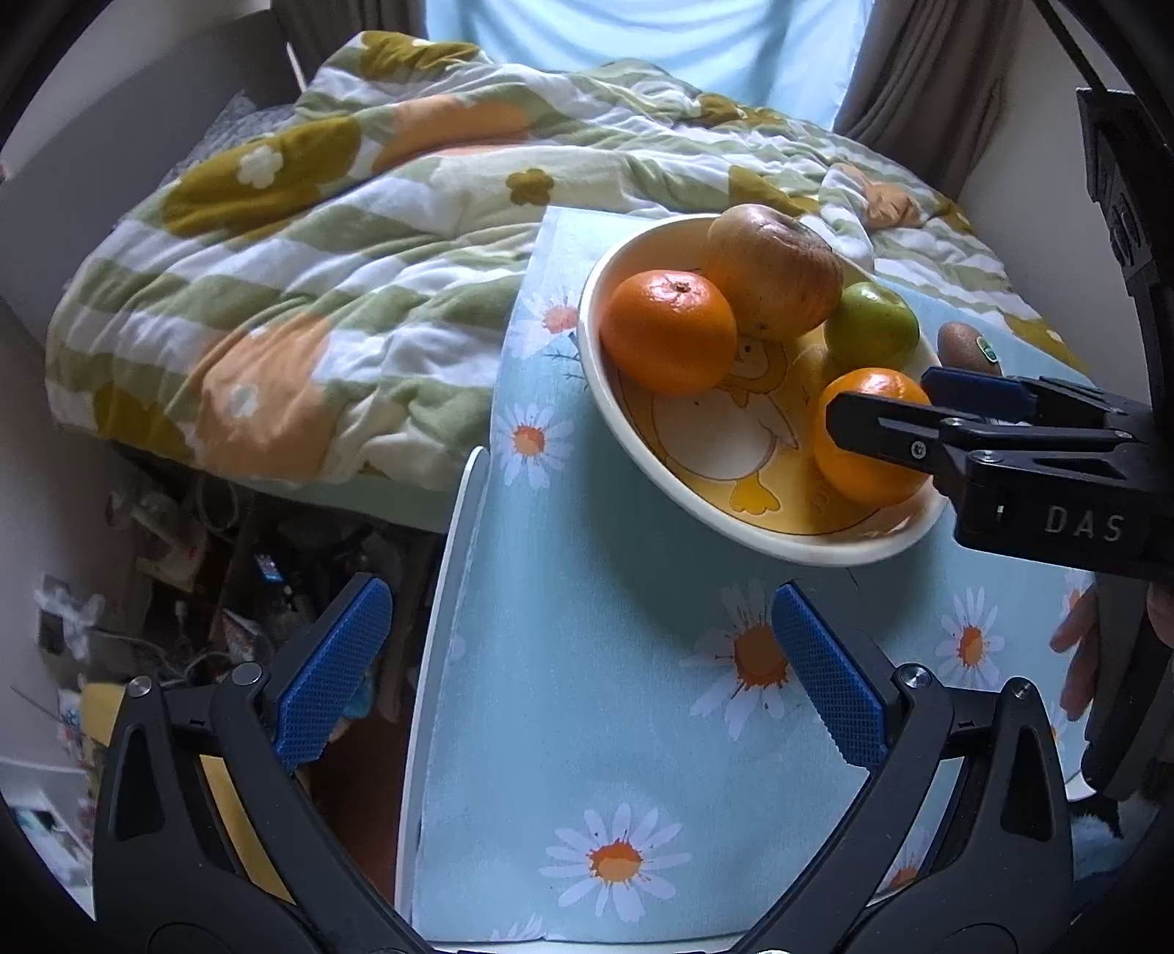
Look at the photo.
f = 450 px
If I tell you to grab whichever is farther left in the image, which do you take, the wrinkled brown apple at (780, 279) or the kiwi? the wrinkled brown apple
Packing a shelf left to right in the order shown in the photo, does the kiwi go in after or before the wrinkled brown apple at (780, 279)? after
